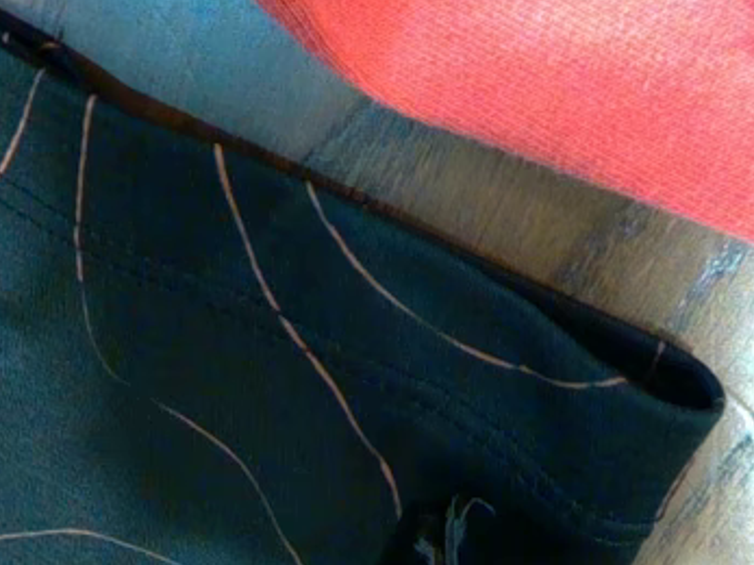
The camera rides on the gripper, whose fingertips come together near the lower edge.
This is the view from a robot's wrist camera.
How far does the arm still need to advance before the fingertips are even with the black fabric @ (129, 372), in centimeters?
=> 1.4 centimeters.
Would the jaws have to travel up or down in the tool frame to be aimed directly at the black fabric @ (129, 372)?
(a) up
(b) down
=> (a) up
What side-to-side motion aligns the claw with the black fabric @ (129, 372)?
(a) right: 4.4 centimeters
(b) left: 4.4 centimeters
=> (b) left: 4.4 centimeters
